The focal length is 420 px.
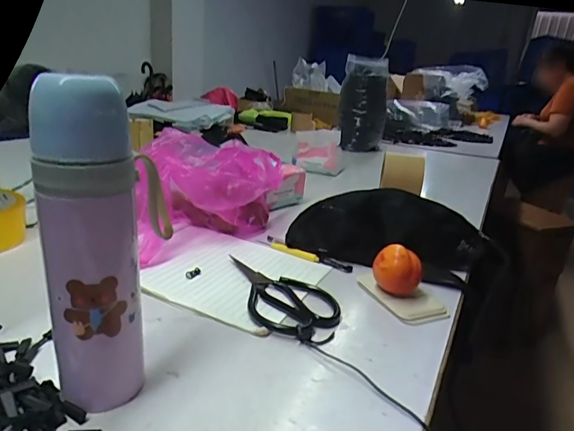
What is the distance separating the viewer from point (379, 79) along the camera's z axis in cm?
136.1

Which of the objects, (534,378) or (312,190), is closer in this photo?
(312,190)

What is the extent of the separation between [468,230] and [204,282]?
36.9 centimetres

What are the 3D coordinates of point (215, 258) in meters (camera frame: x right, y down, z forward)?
(-0.097, 0.058, 0.577)

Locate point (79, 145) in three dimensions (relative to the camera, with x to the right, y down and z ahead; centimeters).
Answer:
(-12.6, -4.2, 25.9)

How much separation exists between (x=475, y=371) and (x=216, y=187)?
5.748 ft

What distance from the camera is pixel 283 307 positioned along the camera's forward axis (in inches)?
18.76

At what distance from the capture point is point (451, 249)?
0.602 metres

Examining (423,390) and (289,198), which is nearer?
(423,390)

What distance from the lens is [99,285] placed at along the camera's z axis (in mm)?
293

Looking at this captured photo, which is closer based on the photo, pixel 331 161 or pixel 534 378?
pixel 331 161

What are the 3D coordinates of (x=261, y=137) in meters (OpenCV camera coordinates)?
(-0.100, -0.307, 1.681)

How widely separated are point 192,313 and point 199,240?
0.195 m

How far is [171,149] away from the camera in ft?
2.031

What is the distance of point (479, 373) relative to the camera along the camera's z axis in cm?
188.2

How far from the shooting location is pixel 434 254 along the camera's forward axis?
0.602 m

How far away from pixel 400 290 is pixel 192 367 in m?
0.252

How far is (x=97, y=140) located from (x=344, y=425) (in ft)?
0.903

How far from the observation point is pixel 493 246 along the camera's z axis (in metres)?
0.599

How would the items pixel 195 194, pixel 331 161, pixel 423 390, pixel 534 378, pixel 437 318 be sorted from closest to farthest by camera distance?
pixel 423 390 → pixel 437 318 → pixel 195 194 → pixel 331 161 → pixel 534 378

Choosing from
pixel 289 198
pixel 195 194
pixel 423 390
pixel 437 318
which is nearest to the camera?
pixel 423 390

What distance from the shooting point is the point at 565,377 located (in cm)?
181.4

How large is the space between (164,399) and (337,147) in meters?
0.850
